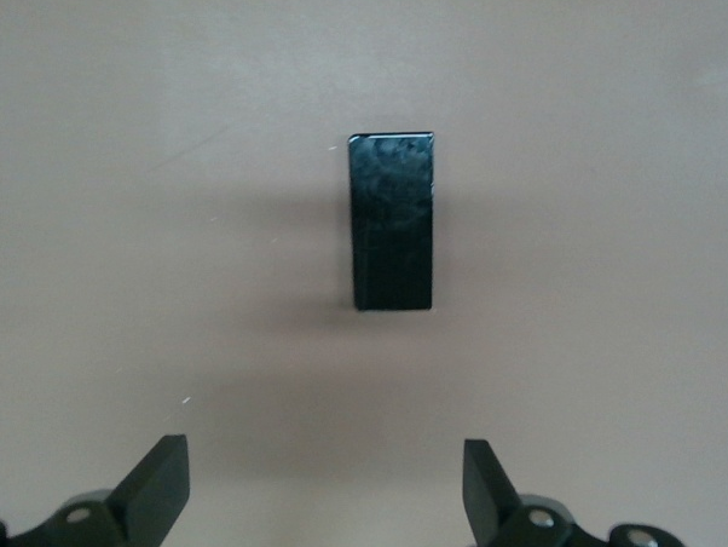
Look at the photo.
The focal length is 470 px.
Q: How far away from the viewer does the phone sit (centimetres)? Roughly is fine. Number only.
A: 40
